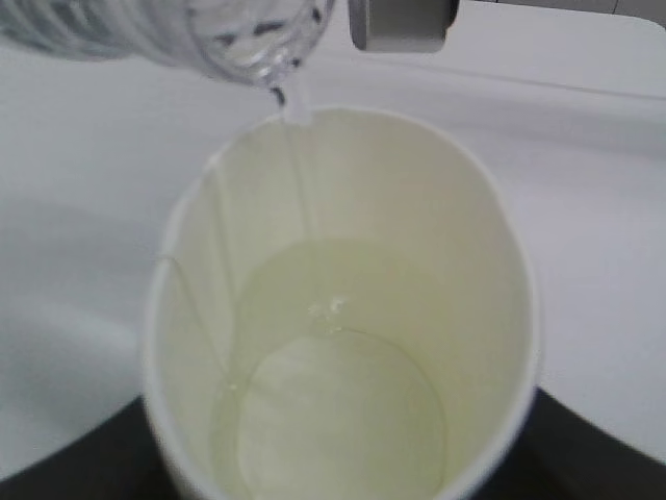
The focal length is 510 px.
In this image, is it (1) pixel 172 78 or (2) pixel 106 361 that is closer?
(2) pixel 106 361

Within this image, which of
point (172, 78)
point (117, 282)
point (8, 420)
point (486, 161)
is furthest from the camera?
point (172, 78)

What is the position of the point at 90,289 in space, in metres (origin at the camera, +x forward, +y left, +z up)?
(0.239, 0.113, -0.026)

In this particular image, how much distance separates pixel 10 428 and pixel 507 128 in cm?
31.3

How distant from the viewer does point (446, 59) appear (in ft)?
1.375

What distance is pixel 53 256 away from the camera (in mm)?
255

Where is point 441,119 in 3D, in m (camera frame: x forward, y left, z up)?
(0.351, -0.074, 0.078)

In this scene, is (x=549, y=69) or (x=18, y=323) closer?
(x=18, y=323)

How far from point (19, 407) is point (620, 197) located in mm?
306

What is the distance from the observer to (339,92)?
0.381 m

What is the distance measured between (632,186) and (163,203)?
0.264m

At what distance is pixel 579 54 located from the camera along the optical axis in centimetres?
42.5

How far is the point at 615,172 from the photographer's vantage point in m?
0.306

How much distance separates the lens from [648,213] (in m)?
0.278

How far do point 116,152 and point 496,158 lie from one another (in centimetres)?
23.6

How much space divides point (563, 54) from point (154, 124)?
12.90 inches

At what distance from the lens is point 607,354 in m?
0.213

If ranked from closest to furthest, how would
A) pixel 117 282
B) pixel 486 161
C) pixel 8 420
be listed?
1. pixel 8 420
2. pixel 117 282
3. pixel 486 161

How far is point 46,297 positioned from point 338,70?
26.9 cm

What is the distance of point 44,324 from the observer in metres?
0.225

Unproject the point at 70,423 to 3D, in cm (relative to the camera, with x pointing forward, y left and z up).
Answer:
(19.0, 9.7, -7.0)

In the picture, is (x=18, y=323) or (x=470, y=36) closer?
(x=18, y=323)

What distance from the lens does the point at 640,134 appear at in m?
0.335
